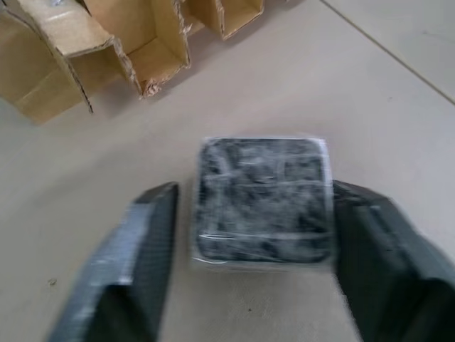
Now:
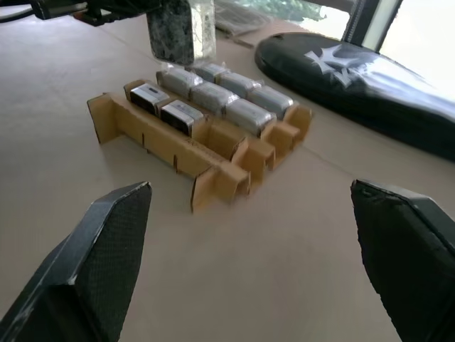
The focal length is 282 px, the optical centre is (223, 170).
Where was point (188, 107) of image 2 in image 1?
out of view
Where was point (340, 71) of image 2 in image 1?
out of view
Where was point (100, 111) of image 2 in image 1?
out of view
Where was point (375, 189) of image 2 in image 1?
on the gripper
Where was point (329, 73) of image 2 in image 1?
out of view
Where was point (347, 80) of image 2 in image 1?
out of view
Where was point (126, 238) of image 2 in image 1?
on the gripper
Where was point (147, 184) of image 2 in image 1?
on the gripper
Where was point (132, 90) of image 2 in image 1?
out of view
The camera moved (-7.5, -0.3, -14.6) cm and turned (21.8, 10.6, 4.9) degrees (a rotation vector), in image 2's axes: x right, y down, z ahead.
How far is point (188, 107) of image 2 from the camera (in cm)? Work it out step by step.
In image 1: out of view, so can't triangulate
Depth by eye ≈ 28.3 cm
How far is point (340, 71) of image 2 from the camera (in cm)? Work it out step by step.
In image 1: out of view, so can't triangulate
Depth by eye ≈ 39.9 cm
